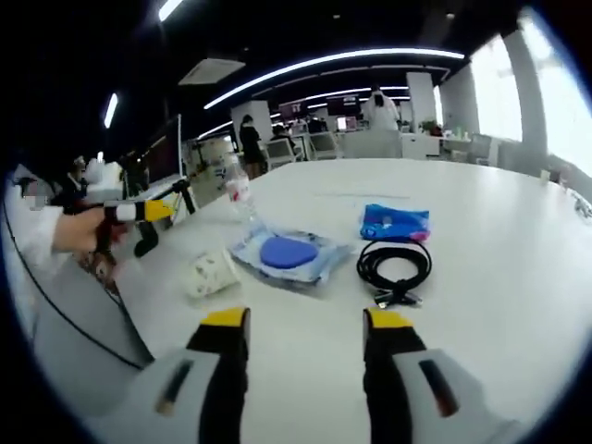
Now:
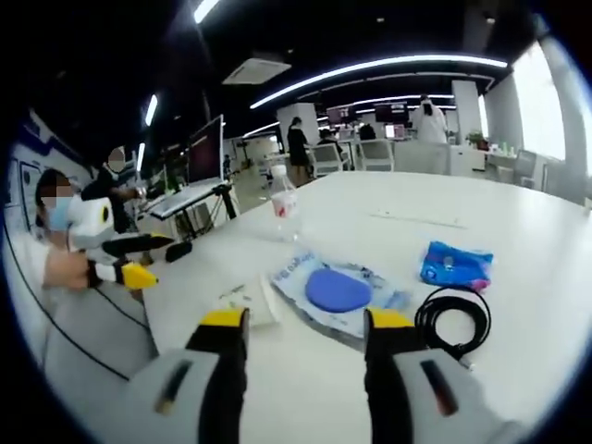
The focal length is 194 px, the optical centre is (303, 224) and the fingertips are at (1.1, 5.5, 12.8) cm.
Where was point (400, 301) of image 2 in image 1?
[342, 254]
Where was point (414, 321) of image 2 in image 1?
[357, 268]
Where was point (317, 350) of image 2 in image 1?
[274, 300]
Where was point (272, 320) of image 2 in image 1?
[234, 280]
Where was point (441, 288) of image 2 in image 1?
[380, 240]
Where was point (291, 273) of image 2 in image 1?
[247, 244]
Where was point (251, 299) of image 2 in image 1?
[214, 262]
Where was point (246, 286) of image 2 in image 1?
[209, 251]
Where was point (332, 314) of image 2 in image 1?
[284, 269]
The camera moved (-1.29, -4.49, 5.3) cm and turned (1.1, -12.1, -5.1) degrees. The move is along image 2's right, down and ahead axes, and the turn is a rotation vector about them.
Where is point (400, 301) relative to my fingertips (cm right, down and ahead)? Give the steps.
Same point in image 1: (342, 254)
Lens distortion: too large to triangulate
Depth by eye ≈ 21.7 cm
Right of the camera ≈ 12.6 cm
Down from the camera ≈ 10.0 cm
From the fingertips = (right, down, depth) − fingertips = (12.6, 10.0, 21.7) − (1.1, 5.5, 12.8) = (11.5, 4.5, 8.9) cm
Between the fingers? no
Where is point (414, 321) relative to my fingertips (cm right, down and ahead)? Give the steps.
Same point in image 1: (357, 268)
Lens distortion: too large to triangulate
Depth by eye ≈ 18.6 cm
Right of the camera ≈ 13.5 cm
Down from the camera ≈ 11.8 cm
From the fingertips = (right, down, depth) − fingertips = (13.5, 11.8, 18.6) − (1.1, 5.5, 12.8) = (12.4, 6.3, 5.8) cm
Between the fingers? no
